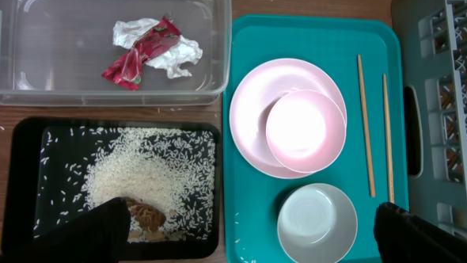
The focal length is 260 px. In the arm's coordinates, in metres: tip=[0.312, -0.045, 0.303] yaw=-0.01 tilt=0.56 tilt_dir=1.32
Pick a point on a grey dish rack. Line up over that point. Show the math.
Grey dish rack: at (448, 13)
Spot straight below the gripper: (222, 159)
Offset right in the picture ≈ 0.310 m
Offset up in the picture ≈ 0.212 m
Picture right, in the arm's axes = (cos(yaw), sin(yaw)) = (cos(-0.01), sin(-0.01)) = (1.000, -0.010)
Picture up, in the arm's axes = (-sin(yaw), cos(yaw)) = (0.010, 1.000)
Move = offset right × picture right + offset up × picture up = 0.310 × (1.000, -0.010) + 0.212 × (0.010, 1.000) = (0.312, 0.209) m
Target = tip + move = (0.312, -0.045) + (0.312, 0.209) = (0.624, 0.164) m
Length of the move = √(0.312² + 0.209²) = 0.376 m
Lined up already (within 0.02 m)? 0.376 ≥ 0.02, so no
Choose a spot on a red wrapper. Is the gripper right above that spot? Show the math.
Red wrapper: at (160, 38)
Spot straight below the gripper: (222, 159)
Offset right in the picture ≈ -0.085 m
Offset up in the picture ≈ 0.157 m
Picture right, in the arm's axes = (cos(yaw), sin(yaw)) = (cos(-0.01), sin(-0.01)) = (1.000, -0.010)
Picture up, in the arm's axes = (-sin(yaw), cos(yaw)) = (0.010, 1.000)
Move = offset right × picture right + offset up × picture up = -0.085 × (1.000, -0.010) + 0.157 × (0.010, 1.000) = (-0.083, 0.158) m
Target = tip + move = (0.312, -0.045) + (-0.083, 0.158) = (0.229, 0.113) m
Length of the move = √((-0.083)² + 0.158²) = 0.178 m
Lined up (within 0.02 m)? 0.178 ≥ 0.02, so no
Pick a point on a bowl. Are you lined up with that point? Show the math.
Bowl: at (318, 219)
Spot straight below the gripper: (222, 159)
Offset right in the picture ≈ 0.156 m
Offset up in the picture ≈ -0.095 m
Picture right, in the arm's axes = (cos(yaw), sin(yaw)) = (cos(-0.01), sin(-0.01)) = (1.000, -0.010)
Picture up, in the arm's axes = (-sin(yaw), cos(yaw)) = (0.010, 1.000)
Move = offset right × picture right + offset up × picture up = 0.156 × (1.000, -0.010) + (-0.095) × (0.010, 1.000) = (0.155, -0.097) m
Target = tip + move = (0.312, -0.045) + (0.155, -0.097) = (0.467, -0.142) m
Length of the move = √(0.155² + (-0.097)²) = 0.183 m
Lined up (within 0.02 m)? 0.183 ≥ 0.02, so no
